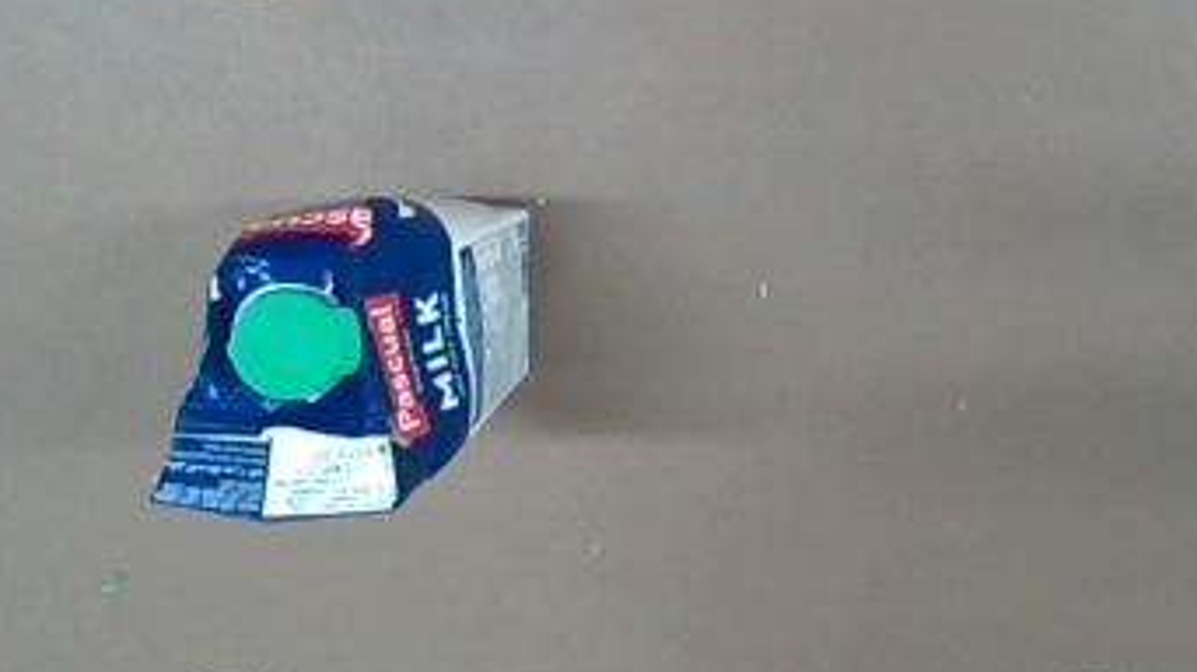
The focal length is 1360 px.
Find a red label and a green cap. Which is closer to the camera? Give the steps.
Red label: pixel (383, 313), depth ~ 41.5 cm
Green cap: pixel (299, 337), depth ~ 37.7 cm
Compare the depths: 37.7 < 41.5
Closer: green cap
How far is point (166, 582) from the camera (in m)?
0.592
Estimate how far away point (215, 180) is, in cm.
56.7
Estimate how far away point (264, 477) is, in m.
0.379
